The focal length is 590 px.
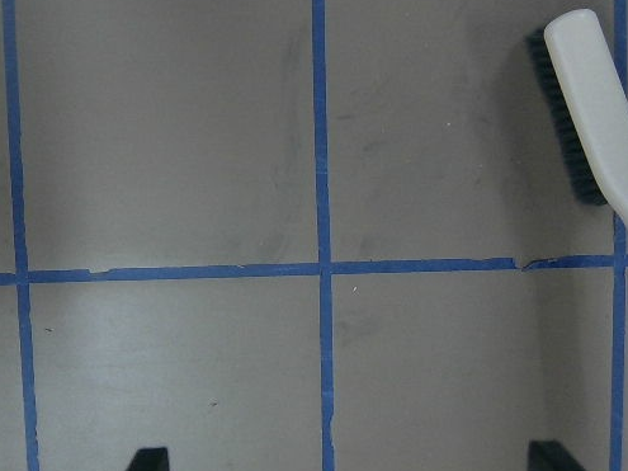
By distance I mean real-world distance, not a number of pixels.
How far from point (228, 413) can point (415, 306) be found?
0.176m

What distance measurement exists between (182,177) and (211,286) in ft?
0.297

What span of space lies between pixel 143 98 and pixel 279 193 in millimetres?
130

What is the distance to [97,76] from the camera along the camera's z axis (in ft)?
1.509

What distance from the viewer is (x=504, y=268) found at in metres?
0.475

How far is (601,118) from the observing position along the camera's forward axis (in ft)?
1.368

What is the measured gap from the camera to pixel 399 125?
0.466m

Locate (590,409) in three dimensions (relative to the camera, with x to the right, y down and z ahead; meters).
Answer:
(0.228, 0.143, 0.483)

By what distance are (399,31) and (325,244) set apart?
0.177m

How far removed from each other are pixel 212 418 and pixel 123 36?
1.030 feet

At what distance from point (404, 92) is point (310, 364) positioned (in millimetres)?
232

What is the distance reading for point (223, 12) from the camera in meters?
0.458

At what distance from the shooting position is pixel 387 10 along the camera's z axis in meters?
0.460

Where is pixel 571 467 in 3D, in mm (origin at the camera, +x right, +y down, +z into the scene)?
(57, 51, 129)

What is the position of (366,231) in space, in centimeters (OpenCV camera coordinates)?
(4.2, -0.3, 47.2)

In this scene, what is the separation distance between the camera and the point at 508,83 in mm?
465

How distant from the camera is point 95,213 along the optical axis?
46.8 centimetres

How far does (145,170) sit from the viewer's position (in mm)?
466
